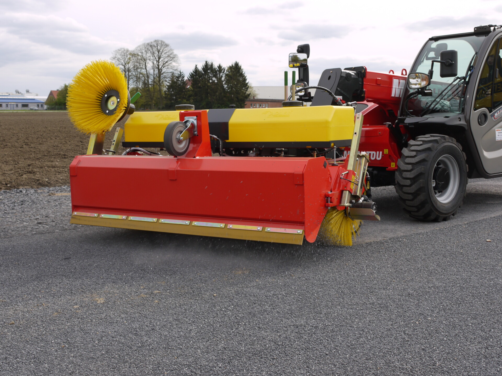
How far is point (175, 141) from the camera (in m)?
4.588
